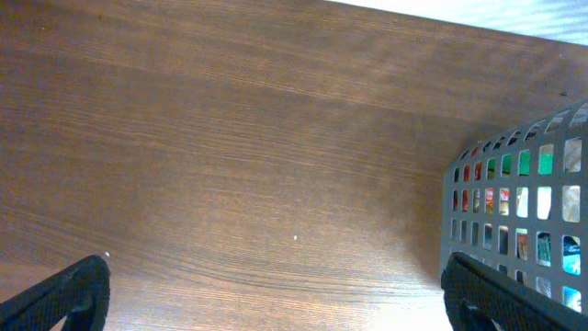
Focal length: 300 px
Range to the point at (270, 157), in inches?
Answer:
16.0
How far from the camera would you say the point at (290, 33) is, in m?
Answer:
0.426
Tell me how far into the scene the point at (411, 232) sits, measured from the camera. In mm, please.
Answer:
411
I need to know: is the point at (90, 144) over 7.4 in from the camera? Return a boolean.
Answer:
True
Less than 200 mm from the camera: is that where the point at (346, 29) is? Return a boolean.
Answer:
False
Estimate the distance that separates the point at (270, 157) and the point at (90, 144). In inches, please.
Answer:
9.4
